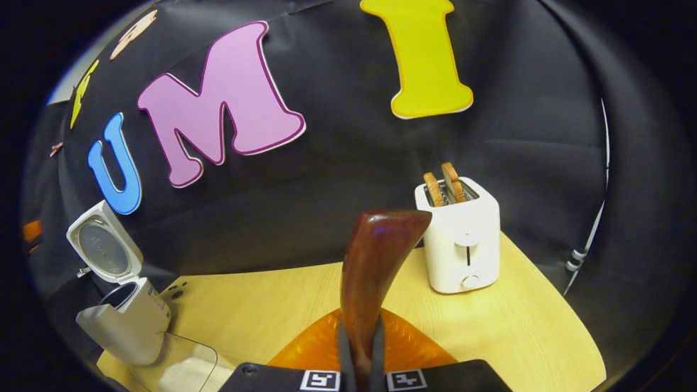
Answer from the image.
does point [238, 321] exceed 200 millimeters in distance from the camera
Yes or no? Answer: Yes
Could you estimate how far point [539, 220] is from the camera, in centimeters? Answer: 36.6 centimeters
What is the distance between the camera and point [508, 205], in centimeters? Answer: 40.1 centimeters
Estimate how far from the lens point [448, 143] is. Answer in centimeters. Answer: 40.0 centimeters
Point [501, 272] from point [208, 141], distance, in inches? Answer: 24.2 inches
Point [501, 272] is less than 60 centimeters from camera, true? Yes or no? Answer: Yes
